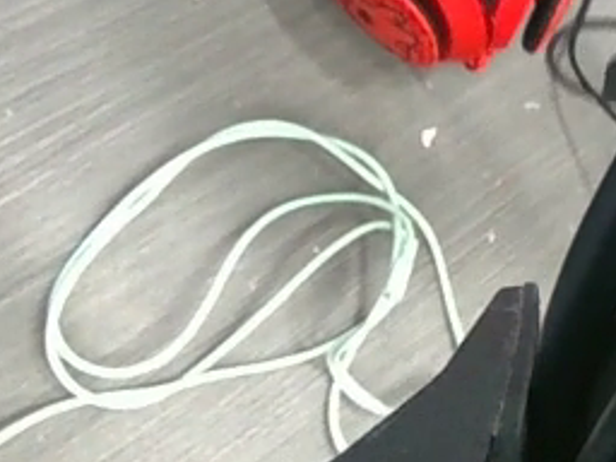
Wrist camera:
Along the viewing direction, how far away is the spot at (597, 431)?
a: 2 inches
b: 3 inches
b
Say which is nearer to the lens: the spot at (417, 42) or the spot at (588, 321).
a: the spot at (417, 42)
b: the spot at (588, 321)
b
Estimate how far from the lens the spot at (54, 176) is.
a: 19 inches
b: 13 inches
a
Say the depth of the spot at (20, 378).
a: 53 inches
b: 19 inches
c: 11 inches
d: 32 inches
b
